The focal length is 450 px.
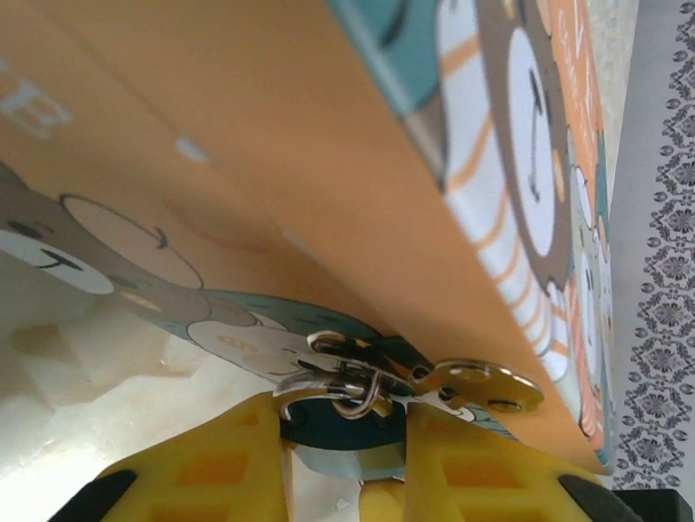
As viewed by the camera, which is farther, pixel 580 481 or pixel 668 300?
pixel 668 300

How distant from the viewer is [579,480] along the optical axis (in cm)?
6.3

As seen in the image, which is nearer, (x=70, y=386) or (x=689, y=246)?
(x=70, y=386)

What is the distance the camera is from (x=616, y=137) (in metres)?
0.53

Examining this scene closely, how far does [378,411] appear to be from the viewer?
0.288ft

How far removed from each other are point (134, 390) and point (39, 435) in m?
0.02

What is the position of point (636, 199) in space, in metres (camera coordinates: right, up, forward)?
(0.382, 0.082, 0.593)

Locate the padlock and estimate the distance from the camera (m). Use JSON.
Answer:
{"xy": [337, 446], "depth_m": 0.087}

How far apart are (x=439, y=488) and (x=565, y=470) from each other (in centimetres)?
2.0

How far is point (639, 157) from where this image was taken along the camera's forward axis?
23.29 inches

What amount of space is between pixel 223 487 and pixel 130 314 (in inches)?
2.53

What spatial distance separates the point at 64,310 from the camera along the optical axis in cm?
9.9

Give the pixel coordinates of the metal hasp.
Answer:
(476, 385)

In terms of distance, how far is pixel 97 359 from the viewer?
0.347 ft

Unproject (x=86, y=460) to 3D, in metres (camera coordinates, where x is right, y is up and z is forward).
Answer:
(-0.063, -0.048, 0.106)

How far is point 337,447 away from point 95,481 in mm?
42

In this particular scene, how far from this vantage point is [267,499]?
0.06 metres

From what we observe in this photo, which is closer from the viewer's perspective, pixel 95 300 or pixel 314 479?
pixel 95 300

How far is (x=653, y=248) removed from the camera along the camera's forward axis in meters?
0.58
